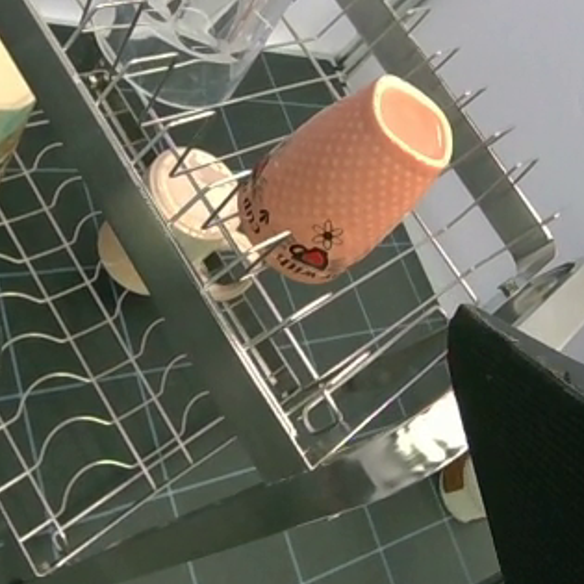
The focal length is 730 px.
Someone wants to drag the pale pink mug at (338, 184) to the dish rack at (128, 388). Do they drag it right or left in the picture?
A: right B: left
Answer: B
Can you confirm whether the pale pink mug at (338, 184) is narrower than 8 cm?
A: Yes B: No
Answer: A
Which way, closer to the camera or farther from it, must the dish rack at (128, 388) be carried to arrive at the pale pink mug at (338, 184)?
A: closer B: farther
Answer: A
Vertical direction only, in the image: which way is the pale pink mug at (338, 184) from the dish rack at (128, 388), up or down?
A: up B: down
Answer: A
